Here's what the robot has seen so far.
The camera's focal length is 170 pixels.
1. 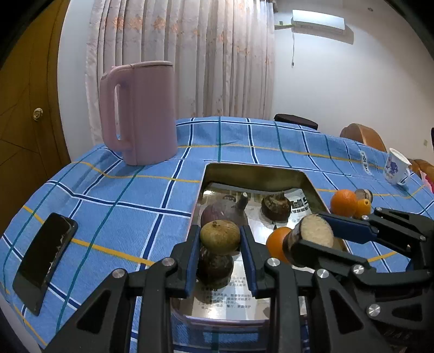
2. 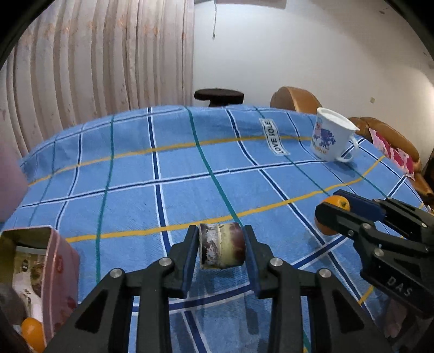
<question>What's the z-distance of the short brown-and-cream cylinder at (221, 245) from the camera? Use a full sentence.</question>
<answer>In this image, the depth of the short brown-and-cream cylinder at (221, 245) is roughly 100 mm.</answer>
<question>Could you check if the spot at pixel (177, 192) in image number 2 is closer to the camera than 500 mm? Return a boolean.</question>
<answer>True</answer>
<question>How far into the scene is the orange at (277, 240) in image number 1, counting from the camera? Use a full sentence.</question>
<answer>Looking through the camera, the orange at (277, 240) in image number 1 is about 146 mm away.</answer>
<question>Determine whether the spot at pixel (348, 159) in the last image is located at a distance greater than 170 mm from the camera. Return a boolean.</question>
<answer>True</answer>
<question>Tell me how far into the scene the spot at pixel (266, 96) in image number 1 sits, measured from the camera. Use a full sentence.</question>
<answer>The depth of the spot at pixel (266, 96) in image number 1 is 2077 mm.</answer>
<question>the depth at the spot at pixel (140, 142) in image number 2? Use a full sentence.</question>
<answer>From where the picture was taken, the spot at pixel (140, 142) in image number 2 is about 266 mm away.</answer>
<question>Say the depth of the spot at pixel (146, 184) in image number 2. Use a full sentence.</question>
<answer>In camera coordinates, the spot at pixel (146, 184) in image number 2 has a depth of 213 mm.</answer>
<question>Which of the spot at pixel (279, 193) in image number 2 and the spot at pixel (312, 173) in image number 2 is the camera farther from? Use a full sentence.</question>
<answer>Of the spot at pixel (279, 193) in image number 2 and the spot at pixel (312, 173) in image number 2, the more remote from the camera is the spot at pixel (312, 173) in image number 2.</answer>
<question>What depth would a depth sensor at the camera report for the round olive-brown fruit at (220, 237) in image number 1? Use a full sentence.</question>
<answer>The distance between the lens and the round olive-brown fruit at (220, 237) in image number 1 is 105 mm.</answer>
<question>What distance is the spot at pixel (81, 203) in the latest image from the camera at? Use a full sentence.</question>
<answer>The spot at pixel (81, 203) in the latest image appears at a camera distance of 174 mm.</answer>
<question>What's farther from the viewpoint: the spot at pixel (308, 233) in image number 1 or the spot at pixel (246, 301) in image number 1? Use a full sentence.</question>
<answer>For the spot at pixel (308, 233) in image number 1 versus the spot at pixel (246, 301) in image number 1, the deeper object is the spot at pixel (246, 301) in image number 1.</answer>
